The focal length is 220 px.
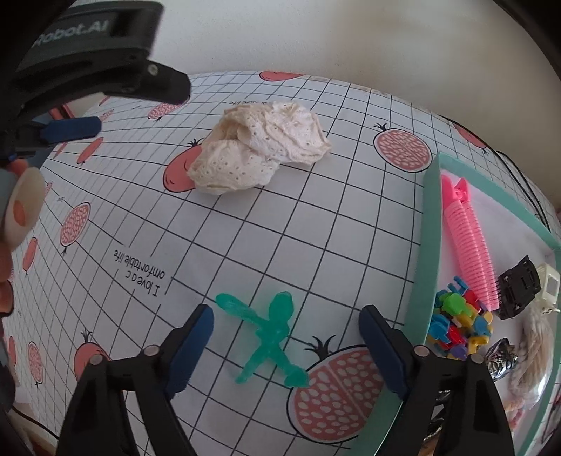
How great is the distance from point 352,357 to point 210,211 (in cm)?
13.9

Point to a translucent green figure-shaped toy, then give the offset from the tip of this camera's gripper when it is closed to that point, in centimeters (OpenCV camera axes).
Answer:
(270, 337), offset (-0.8, 1.6, -1.3)

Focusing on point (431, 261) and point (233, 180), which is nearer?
point (431, 261)

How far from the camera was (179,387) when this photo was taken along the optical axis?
0.207 feet

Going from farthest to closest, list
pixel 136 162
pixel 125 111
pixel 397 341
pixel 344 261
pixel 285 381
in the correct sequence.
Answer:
pixel 125 111
pixel 136 162
pixel 344 261
pixel 285 381
pixel 397 341

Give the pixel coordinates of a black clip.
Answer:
[518,290]

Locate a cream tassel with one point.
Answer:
(533, 353)

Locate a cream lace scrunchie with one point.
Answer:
(261, 150)

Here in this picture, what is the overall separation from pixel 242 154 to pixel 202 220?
0.184 ft

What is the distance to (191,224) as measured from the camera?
0.15m

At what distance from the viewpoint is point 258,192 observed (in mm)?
159

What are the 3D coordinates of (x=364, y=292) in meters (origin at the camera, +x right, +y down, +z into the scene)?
(0.050, 0.029, 0.123)

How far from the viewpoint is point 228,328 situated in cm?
12.0

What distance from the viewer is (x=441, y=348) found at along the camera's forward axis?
9.9cm

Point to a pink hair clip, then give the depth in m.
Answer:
(466, 241), 0.110 m

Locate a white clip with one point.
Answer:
(548, 283)

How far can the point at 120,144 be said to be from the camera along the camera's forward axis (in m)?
0.22

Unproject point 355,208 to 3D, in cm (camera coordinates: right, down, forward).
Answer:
(5.2, -2.7, 14.8)

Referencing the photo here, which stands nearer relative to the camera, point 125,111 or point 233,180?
point 233,180

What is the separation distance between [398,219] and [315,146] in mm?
83

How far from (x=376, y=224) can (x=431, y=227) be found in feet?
0.13

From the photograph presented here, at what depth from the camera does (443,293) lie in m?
0.11

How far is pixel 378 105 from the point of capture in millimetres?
205
